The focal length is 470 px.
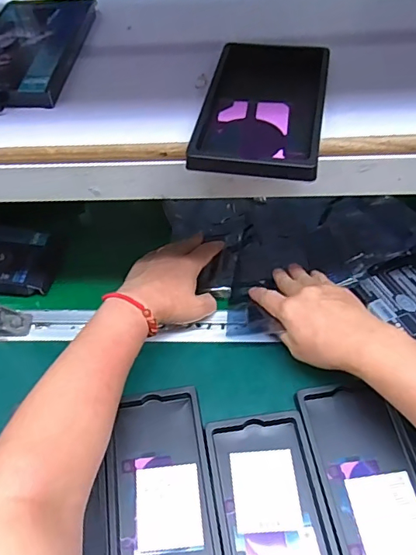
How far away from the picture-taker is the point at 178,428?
459 millimetres

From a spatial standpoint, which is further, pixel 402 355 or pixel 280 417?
pixel 280 417

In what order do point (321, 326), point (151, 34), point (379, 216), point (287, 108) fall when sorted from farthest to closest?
1. point (379, 216)
2. point (151, 34)
3. point (321, 326)
4. point (287, 108)

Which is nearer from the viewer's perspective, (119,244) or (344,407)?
(344,407)

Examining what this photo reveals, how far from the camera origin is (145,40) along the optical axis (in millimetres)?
478

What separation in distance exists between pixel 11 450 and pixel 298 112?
33.1 centimetres

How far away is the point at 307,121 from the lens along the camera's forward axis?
36.9 cm

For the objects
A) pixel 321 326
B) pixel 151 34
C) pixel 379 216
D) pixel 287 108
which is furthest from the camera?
pixel 379 216

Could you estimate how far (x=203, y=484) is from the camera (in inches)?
16.59

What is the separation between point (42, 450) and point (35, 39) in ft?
1.213

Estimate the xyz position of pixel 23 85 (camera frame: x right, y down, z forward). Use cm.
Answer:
(-15.5, -16.1, 39.2)

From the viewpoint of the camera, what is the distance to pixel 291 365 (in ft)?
1.610

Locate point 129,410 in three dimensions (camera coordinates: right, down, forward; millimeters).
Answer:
(-79, 134, 466)

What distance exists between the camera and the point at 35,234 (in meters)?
0.599

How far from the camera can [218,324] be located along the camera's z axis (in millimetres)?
532

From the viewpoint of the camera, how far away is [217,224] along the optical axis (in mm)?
613

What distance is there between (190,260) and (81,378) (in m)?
0.197

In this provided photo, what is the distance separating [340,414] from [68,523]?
271mm

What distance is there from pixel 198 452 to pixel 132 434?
0.222 ft

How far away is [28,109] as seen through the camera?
1.319 ft

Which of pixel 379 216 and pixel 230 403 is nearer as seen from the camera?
pixel 230 403

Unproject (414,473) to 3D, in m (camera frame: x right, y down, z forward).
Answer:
(0.183, 0.175, 0.423)

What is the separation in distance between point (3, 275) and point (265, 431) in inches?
13.73
